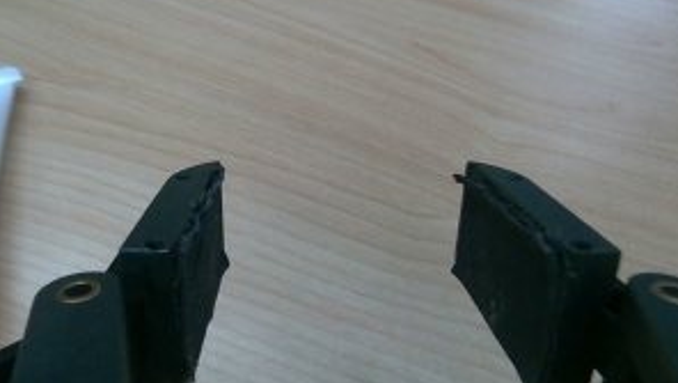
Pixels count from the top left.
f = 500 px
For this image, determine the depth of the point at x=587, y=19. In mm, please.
278 mm from the camera.
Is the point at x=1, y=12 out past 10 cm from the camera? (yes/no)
Yes
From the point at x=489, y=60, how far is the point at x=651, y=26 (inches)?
Close to 4 in.
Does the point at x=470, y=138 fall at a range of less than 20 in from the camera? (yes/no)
Yes
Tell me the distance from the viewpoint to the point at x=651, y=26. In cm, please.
28 cm.
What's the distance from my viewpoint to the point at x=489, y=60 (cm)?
Around 25 cm.
